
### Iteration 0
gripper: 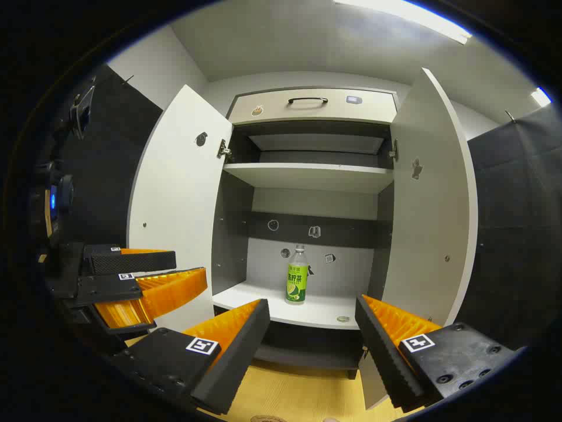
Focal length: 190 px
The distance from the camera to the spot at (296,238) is 71 centimetres.
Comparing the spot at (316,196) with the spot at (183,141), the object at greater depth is the spot at (316,196).
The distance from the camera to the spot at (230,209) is 61 centimetres.

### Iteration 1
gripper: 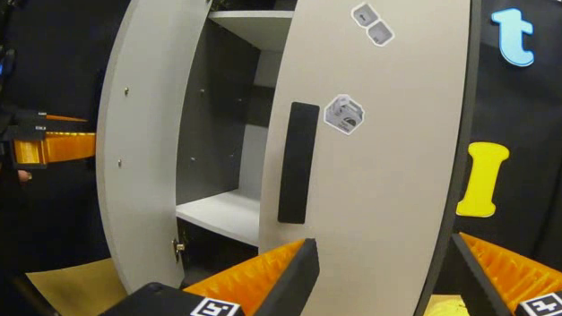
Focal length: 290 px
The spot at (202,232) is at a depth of 67 centimetres.
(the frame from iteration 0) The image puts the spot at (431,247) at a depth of 20 centimetres.
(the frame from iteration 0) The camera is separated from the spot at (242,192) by 68 centimetres.
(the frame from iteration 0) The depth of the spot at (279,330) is 68 centimetres.
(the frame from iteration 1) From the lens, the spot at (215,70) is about 61 centimetres away.
